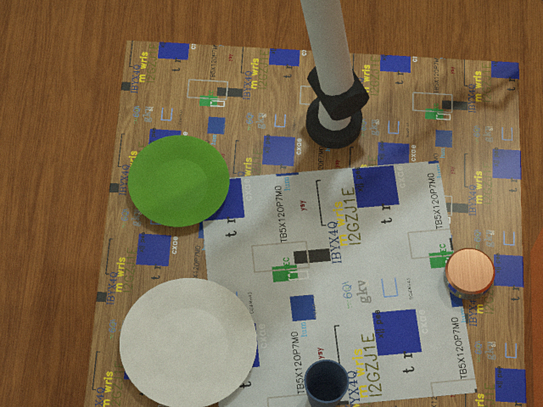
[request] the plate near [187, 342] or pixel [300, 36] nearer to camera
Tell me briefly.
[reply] The plate near [187, 342].
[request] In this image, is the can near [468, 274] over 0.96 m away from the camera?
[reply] Yes.
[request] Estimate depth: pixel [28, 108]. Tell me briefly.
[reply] Depth: 3.5 m.
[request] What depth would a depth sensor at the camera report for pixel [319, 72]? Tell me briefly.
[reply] Roughly 2.2 m.
